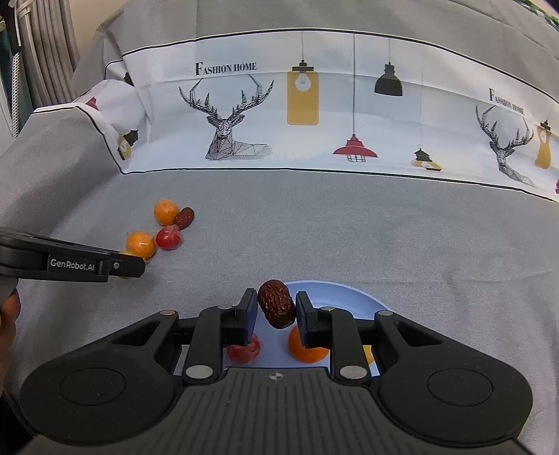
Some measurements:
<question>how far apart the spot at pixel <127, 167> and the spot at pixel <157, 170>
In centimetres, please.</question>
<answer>8.3</answer>
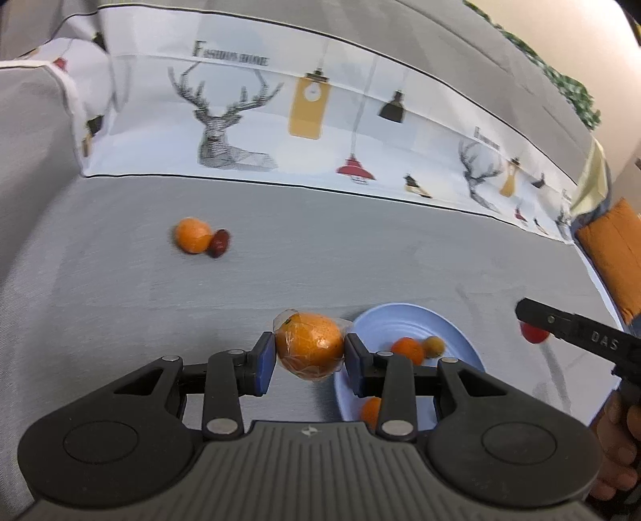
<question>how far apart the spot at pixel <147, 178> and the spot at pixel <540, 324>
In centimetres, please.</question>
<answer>46.0</answer>
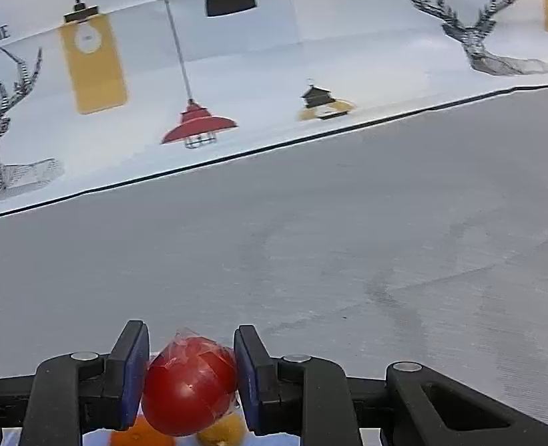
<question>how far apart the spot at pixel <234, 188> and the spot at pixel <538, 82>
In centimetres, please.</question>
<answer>39.2</answer>
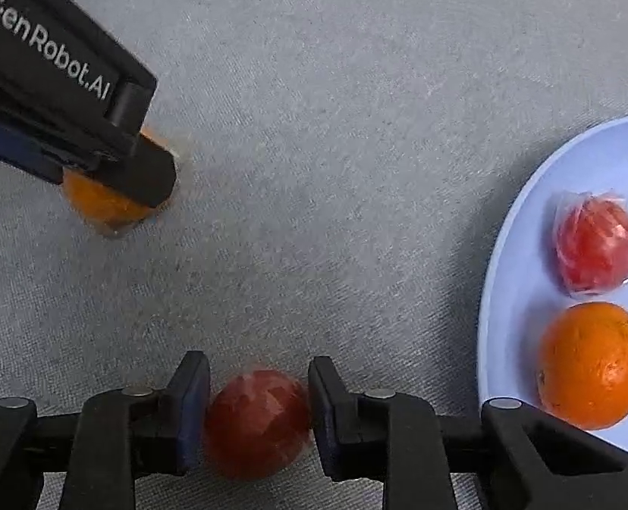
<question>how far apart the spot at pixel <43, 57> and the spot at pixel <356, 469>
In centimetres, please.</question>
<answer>8.8</answer>
